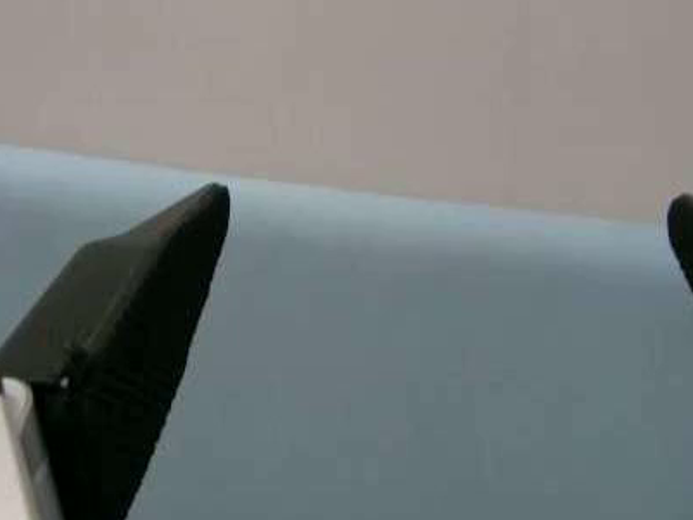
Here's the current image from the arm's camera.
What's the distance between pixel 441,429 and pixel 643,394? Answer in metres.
Around 0.214 m.
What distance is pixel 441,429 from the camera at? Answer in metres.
It's roughly 0.599 m from the lens.
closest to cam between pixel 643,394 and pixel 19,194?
Going with pixel 19,194.
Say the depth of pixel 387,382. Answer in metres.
0.575 m or so.
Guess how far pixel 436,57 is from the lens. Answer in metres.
About 0.661 m.
